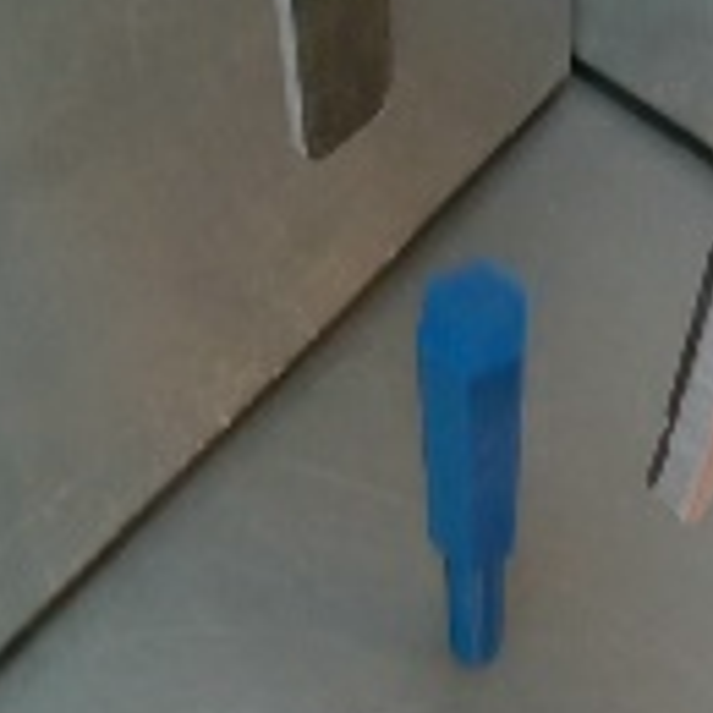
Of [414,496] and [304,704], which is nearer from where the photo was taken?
[304,704]

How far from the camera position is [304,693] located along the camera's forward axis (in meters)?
0.235

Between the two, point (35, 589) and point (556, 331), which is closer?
point (35, 589)

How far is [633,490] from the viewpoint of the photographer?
0.838 ft

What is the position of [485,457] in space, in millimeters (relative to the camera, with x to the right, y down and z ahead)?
(26, 15, 171)

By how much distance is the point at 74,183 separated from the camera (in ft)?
0.843

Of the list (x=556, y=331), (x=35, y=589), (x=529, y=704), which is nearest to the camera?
(x=529, y=704)

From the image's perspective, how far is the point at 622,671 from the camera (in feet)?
0.744

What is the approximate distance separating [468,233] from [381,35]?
18.7cm

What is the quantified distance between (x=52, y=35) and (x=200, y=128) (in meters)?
0.045

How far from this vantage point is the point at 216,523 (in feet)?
0.873

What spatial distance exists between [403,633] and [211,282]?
0.101m

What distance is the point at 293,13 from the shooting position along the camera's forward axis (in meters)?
0.125

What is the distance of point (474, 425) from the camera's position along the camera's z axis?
16.3cm

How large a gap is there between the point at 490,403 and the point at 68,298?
14.3 cm

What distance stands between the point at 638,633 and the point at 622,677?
1.2 cm

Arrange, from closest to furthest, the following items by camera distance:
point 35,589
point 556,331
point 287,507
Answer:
point 35,589, point 287,507, point 556,331

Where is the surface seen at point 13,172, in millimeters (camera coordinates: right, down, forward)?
(-94, -38, 250)

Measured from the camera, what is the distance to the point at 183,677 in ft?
0.793

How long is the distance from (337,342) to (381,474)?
0.045 m

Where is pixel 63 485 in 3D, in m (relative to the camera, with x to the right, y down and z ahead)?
(-0.083, 0.028, 0.251)

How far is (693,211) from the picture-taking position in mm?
312

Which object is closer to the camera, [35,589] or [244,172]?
[35,589]
